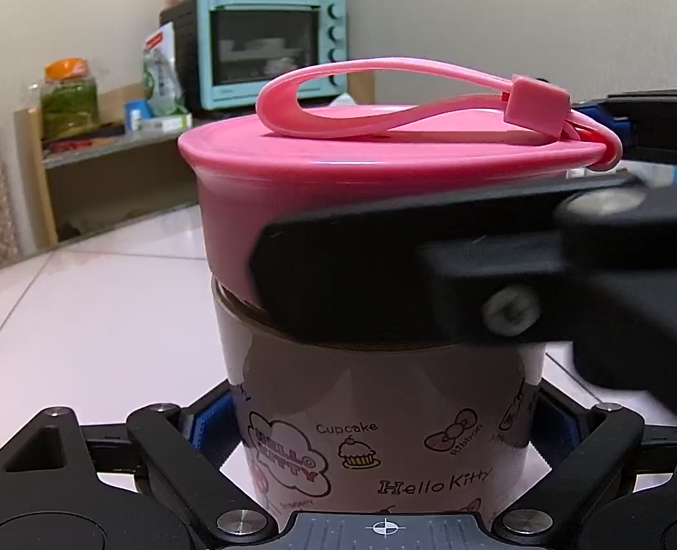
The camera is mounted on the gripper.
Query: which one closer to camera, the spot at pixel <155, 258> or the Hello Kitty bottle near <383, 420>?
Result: The Hello Kitty bottle near <383, 420> is closer.
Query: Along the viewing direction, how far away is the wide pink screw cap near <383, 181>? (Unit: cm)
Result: That's 6.5cm.
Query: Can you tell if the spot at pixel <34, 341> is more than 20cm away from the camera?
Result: Yes
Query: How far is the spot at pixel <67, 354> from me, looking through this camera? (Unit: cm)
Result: About 27.8cm.
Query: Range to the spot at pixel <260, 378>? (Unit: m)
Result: It's 0.089m away.
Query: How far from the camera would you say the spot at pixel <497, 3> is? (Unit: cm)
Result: 91.0cm or so.
